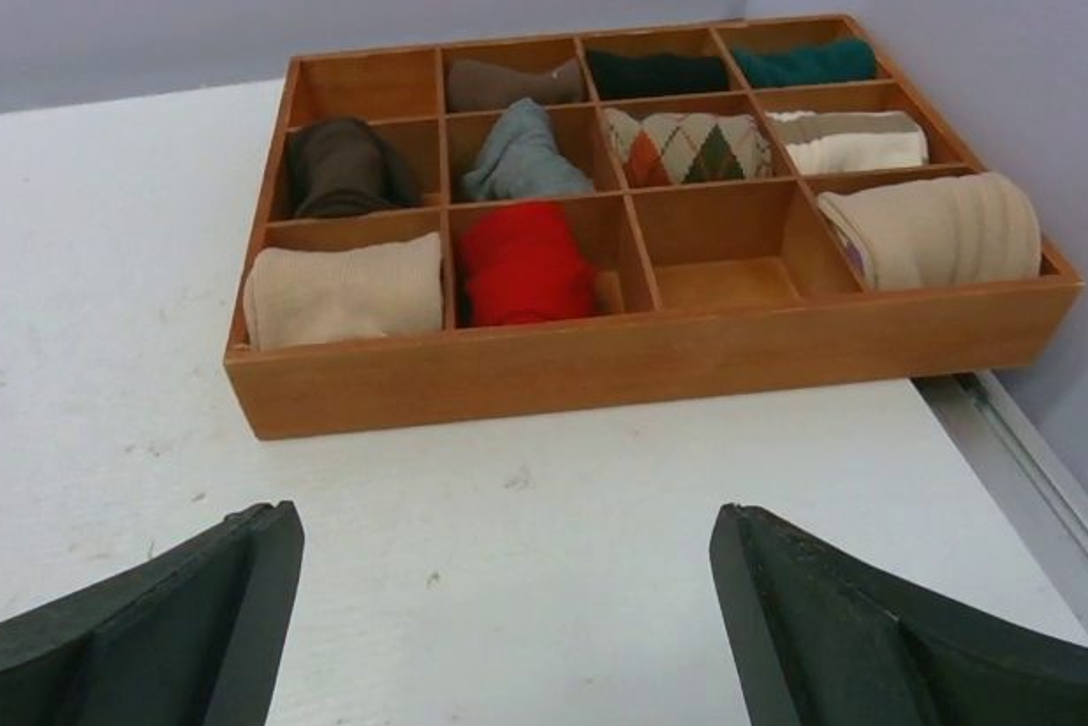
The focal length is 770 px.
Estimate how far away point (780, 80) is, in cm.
44.0
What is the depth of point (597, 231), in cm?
35.4
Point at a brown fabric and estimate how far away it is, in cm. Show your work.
Position in the image: (354, 180)
Endpoints: (289, 174), (403, 160)
Size in pixels = √((403 − 289)² + (174 − 160)²) = 115 px
Physical size ≈ 5.8 cm
Depth = focal length × physical size / size in pixels = 770 × 5.8 / 115 = 38.8 cm
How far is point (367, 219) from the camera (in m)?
0.346
